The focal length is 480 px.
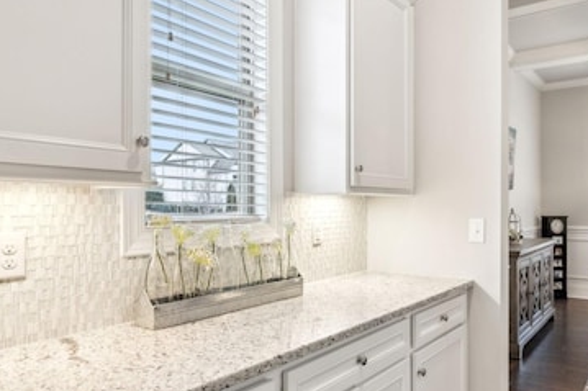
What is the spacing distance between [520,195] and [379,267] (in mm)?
3893

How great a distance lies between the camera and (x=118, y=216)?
5.50 ft

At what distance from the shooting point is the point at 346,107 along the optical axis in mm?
2145

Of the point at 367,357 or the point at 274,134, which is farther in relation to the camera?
the point at 274,134

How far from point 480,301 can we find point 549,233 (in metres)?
4.66

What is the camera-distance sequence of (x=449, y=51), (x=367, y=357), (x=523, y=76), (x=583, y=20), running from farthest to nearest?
1. (x=523, y=76)
2. (x=583, y=20)
3. (x=449, y=51)
4. (x=367, y=357)

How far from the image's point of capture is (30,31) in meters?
1.19

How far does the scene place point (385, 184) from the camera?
92.8 inches

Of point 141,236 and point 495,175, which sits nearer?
point 141,236

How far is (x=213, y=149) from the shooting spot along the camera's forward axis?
2019 millimetres

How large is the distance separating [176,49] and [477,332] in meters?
1.94

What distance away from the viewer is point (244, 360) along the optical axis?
1.25 metres

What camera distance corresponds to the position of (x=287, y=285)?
2043 mm

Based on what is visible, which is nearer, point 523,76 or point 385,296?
point 385,296

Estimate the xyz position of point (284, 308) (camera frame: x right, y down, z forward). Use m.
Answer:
(-0.03, 0.44, 1.87)

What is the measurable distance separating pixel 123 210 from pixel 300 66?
1092 millimetres

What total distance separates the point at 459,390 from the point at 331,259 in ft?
3.01

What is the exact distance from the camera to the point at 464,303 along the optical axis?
7.67ft

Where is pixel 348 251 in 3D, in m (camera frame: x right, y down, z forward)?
(0.31, 0.31, 2.68)

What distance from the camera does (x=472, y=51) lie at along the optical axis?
243 centimetres

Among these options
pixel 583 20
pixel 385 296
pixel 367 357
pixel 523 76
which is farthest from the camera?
pixel 523 76

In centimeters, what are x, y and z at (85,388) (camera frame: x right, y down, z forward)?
(-45, 43, 111)

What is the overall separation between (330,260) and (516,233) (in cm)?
301
